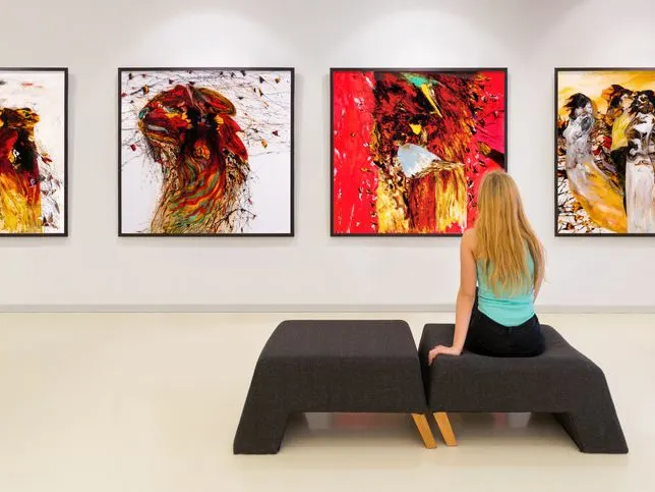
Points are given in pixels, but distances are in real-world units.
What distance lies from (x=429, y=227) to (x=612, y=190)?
6.69 feet

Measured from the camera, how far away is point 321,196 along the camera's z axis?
6.38m

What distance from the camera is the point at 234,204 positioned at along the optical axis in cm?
633

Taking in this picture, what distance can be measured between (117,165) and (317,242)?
2.39 metres

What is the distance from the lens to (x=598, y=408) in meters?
2.73

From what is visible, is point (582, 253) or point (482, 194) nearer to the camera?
point (482, 194)

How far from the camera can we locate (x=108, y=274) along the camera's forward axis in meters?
6.46

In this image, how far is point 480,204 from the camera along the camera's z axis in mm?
2981

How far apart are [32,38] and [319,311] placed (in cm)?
439

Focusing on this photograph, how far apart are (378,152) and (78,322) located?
3640 millimetres

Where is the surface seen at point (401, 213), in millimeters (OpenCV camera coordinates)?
(817, -360, 6277)

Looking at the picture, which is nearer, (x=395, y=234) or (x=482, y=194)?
(x=482, y=194)

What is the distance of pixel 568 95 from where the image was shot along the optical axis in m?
6.19

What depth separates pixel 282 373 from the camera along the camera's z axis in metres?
2.78

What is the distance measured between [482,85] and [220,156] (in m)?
2.99

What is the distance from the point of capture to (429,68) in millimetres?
6237

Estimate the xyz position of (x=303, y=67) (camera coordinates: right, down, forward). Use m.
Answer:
(-0.26, -1.98, 6.33)

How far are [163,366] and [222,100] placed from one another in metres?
3.19

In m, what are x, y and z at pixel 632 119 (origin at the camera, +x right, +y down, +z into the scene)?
(3.33, -1.38, 6.13)

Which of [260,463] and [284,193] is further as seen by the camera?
[284,193]

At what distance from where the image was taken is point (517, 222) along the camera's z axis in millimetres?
2915
